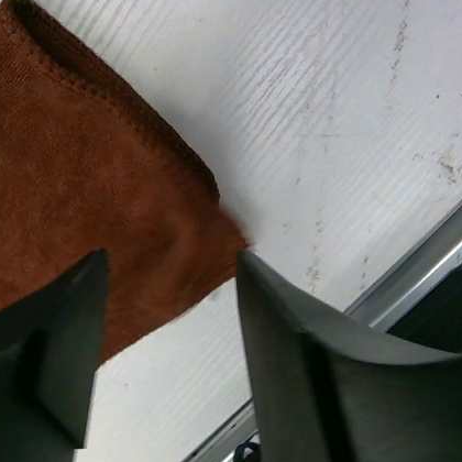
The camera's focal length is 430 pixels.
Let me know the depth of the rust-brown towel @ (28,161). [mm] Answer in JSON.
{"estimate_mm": 186}
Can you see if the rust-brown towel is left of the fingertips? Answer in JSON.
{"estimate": true}
